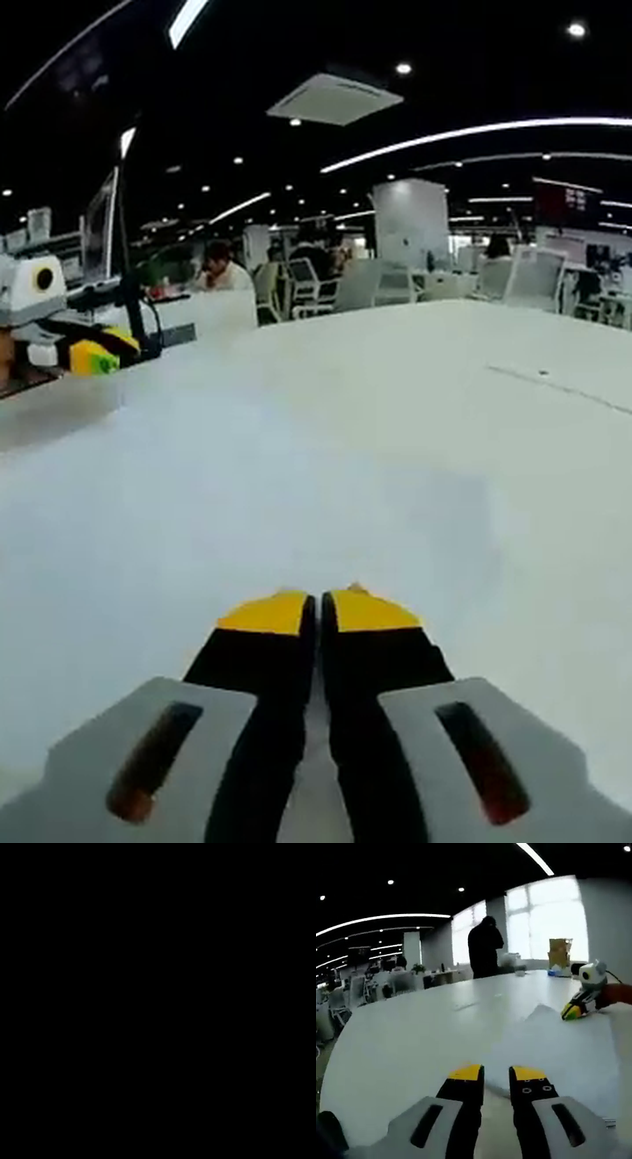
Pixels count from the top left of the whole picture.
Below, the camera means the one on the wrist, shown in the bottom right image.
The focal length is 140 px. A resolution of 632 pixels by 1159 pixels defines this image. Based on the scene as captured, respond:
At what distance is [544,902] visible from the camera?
195.2cm

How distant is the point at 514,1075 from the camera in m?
0.085

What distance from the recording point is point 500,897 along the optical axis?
2.668 m

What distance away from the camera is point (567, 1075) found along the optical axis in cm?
14.0

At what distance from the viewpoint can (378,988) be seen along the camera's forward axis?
2786mm

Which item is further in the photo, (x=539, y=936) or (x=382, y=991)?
(x=382, y=991)

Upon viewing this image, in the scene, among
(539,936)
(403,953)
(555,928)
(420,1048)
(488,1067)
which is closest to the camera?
(488,1067)

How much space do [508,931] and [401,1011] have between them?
3.016m

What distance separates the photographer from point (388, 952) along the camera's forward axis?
5196 mm

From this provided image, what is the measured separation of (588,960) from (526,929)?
142.7 centimetres

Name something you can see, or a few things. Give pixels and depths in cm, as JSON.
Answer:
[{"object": "cardboard box", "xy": [560, 951], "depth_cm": 136.3}, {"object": "round white table", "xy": [402, 1040], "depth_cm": 29.0}]

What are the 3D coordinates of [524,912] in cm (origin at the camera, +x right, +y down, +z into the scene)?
(101.6, -190.3, 236.9)

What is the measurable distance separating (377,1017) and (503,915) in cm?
327.8

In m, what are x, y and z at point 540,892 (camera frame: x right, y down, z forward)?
(1.250, -2.228, 1.924)

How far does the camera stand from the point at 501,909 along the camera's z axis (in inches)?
109.23

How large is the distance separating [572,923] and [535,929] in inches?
31.64

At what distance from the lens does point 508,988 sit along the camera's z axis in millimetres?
755

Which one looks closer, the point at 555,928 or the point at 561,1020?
the point at 561,1020
